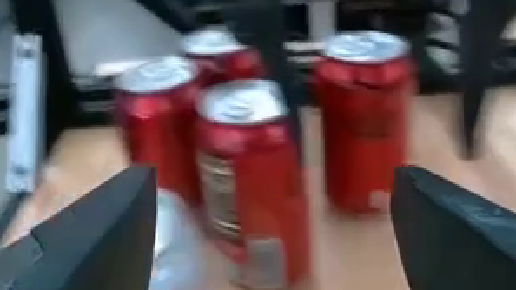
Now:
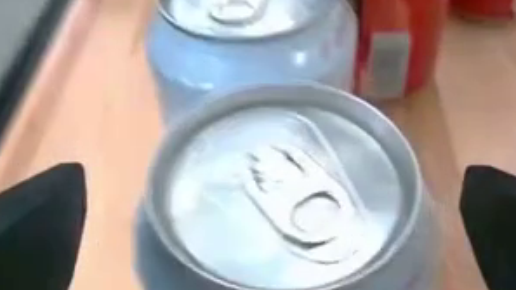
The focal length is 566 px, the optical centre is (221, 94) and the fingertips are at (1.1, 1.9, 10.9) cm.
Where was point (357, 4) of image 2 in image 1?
[235, 219]
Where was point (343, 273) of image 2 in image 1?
out of view
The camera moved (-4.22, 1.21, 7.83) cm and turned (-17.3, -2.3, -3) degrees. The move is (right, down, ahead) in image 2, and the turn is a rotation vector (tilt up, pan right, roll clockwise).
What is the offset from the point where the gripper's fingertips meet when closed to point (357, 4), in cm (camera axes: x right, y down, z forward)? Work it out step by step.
Match in image 1: (235, 219)
Lens distortion: small
With the camera's turn undone = (235, 219) rotated by (17.3, 2.3, 3) degrees = (255, 47)
Parallax in x = 255 − 357 = -102 px
Pixels from centre = 255 − 221 = 34 px
Depth = (focal length × move right − pixels from centre × move ahead) / parallax = (566 × (-4.22) − 34 × 7.83) / (-102) = (-2388.52 − 266.22) / (-102) = -2654.74 / (-102) = 26.0 cm
Right of the camera = (x − centre x) × depth / focal length = (357 − 221) × 26.0 / 566 = 6.2 cm
Down from the camera = (y − centre y) × depth / focal length = (4 − 94) × 26.0 / 566 = -4.1 cm
From the fingertips = (right, down, depth) − fingertips = (6.2, -4.1, 26.0) − (1.1, 1.9, 10.9) = (5.1, -6.0, 15.1) cm
Between the fingers? no
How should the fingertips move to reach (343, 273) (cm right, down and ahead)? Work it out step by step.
Match in image 1: out of view, so can't triangulate
Depth by eye ≈ 10.0 cm
Right of the camera = (x − centre x) × depth / focal length = (343 − 221) × 10.0 / 566 = 2.2 cm
Down from the camera = (y − centre y) × depth / focal length = (273 − 94) × 10.0 / 566 = 3.2 cm
From the fingertips = (right, down, depth) − fingertips = (2.2, 3.2, 10.0) − (1.1, 1.9, 10.9) = (1.1, 1.3, -0.9) cm
Between the fingers? yes
